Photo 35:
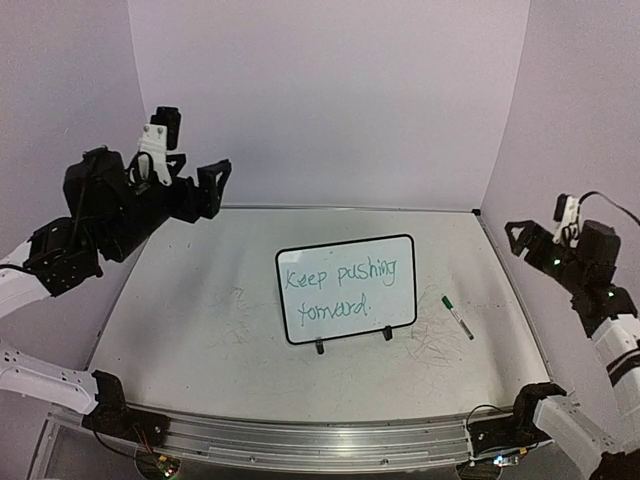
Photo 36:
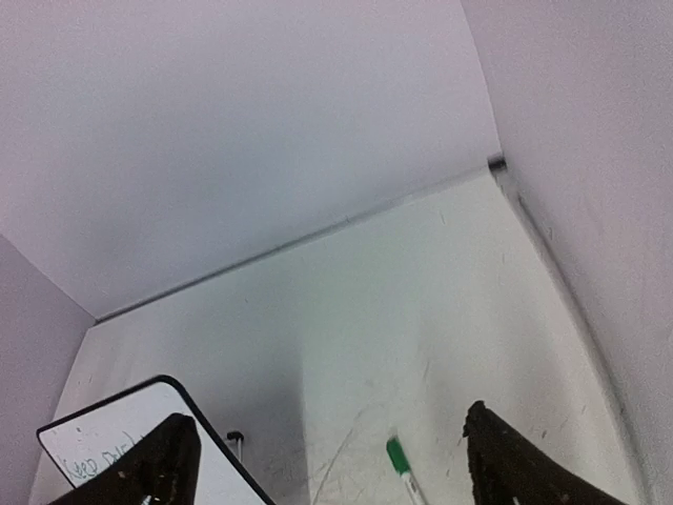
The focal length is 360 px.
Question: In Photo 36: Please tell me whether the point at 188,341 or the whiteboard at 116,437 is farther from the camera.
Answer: the point at 188,341

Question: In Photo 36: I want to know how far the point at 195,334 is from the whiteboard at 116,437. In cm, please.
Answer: 29.5 cm

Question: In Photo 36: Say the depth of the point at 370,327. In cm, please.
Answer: 41.8 cm

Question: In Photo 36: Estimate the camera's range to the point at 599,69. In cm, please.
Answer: 18.8 cm

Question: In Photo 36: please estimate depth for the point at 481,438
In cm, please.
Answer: 8.8 cm

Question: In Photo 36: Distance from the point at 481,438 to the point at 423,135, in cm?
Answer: 53.8 cm

